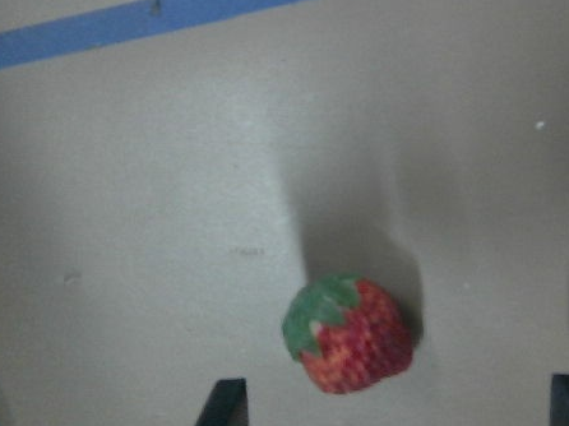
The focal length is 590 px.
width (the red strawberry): 3.2 cm
